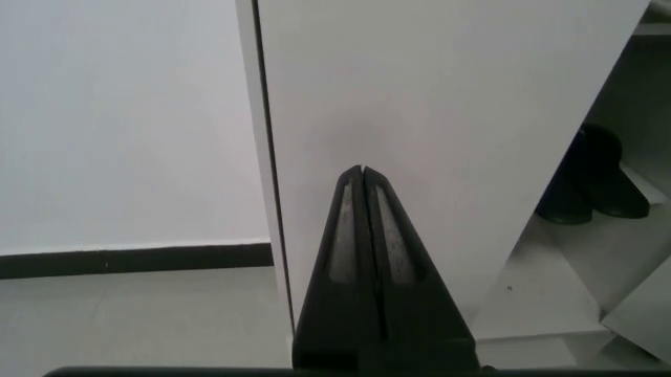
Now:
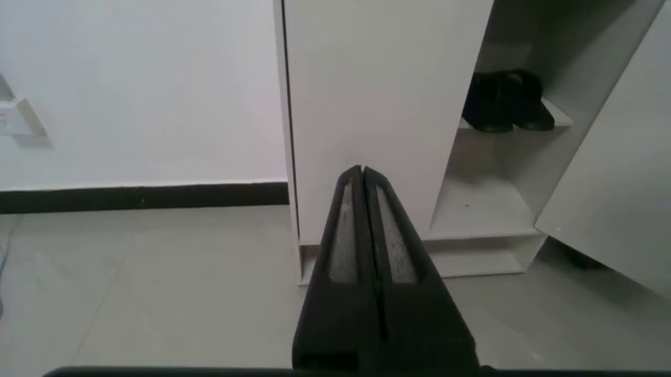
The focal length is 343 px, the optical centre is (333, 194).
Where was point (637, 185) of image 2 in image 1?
out of view
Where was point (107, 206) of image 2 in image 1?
[63, 271]
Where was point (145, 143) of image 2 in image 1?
[103, 202]
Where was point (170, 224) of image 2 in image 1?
[138, 295]
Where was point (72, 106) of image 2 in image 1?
[4, 161]
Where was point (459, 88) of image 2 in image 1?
[536, 183]
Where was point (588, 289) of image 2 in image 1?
out of view
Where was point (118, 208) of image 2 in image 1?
[77, 273]
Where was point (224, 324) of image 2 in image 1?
out of view
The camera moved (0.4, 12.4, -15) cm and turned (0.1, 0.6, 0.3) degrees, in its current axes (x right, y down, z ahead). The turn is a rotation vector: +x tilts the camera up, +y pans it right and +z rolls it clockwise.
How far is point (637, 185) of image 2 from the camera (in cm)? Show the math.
In image 1: out of view, so can't triangulate
Depth ~ 48.7 cm
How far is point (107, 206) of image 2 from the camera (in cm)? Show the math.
In image 1: (63, 271)
Lens distortion: small
With the camera's turn undone = (63, 271) rotated by (-0.1, -0.6, -0.3) degrees = (57, 274)
Parallax in y = 274 - 206 = 68 px
Pixels from centre = 274 - 194 = 80 px
Depth = (focal length * move down - pixels from centre * move ahead) / parallax = (343 * 12.4 - 80 * (-15)) / 68 = (4253.2 - (-1200)) / 68 = 5453.2 / 68 = 80.2 cm
